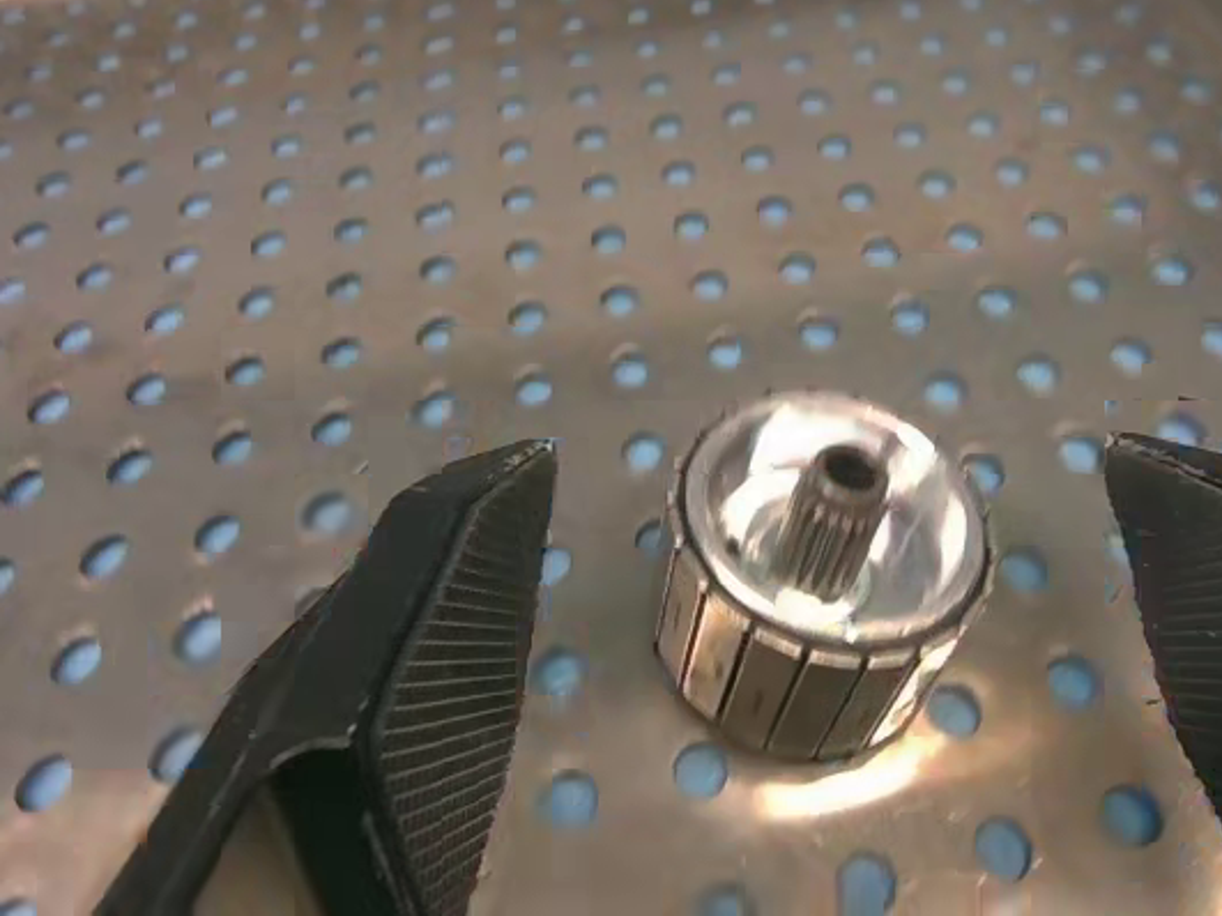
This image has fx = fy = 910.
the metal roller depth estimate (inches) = 3.8
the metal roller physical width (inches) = 1.4
